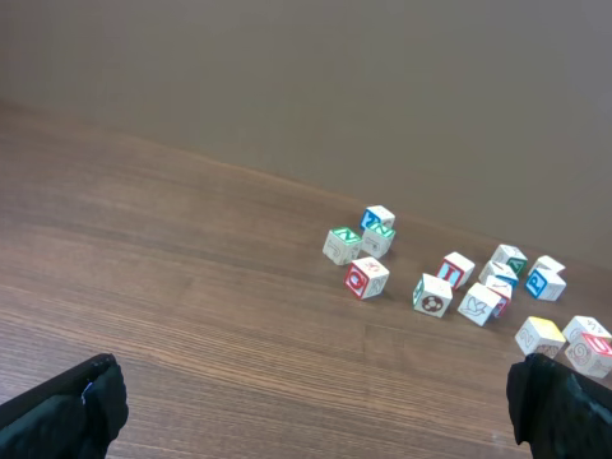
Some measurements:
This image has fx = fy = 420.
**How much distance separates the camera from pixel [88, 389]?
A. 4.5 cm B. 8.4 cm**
B. 8.4 cm

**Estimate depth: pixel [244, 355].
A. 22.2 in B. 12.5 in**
B. 12.5 in

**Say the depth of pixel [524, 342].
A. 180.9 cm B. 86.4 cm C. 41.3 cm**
C. 41.3 cm

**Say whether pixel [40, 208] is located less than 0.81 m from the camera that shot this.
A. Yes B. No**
A. Yes

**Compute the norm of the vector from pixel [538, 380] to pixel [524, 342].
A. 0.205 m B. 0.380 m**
B. 0.380 m

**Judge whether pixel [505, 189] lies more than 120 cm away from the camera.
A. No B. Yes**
A. No

